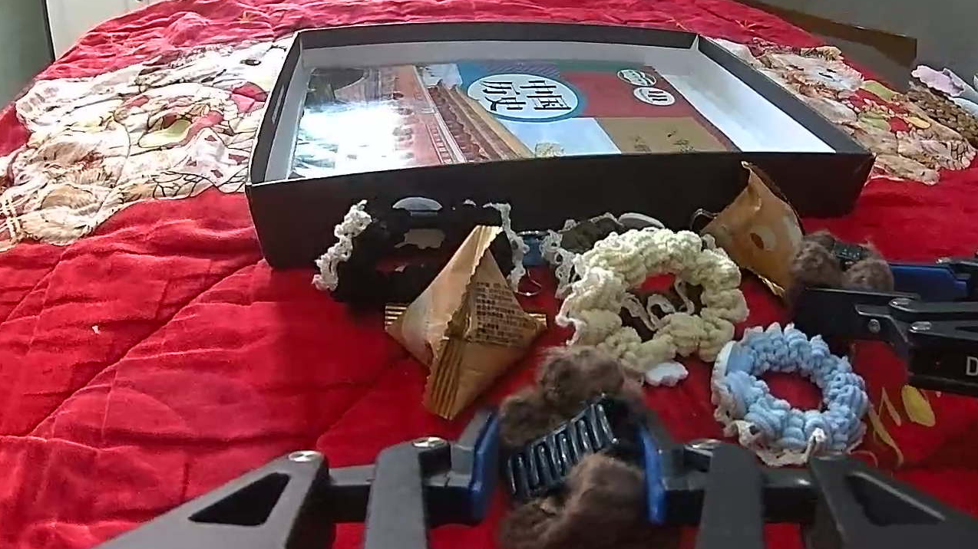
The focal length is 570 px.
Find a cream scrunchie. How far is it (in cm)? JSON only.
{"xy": [649, 303], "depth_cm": 21.0}
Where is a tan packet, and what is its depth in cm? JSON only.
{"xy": [756, 234], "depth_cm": 24.5}
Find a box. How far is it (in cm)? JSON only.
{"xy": [556, 192], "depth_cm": 23.9}
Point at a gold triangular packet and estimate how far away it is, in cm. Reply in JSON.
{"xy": [468, 322], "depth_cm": 17.1}
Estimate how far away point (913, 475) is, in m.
0.175
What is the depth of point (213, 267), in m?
0.212
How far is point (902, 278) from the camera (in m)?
0.212
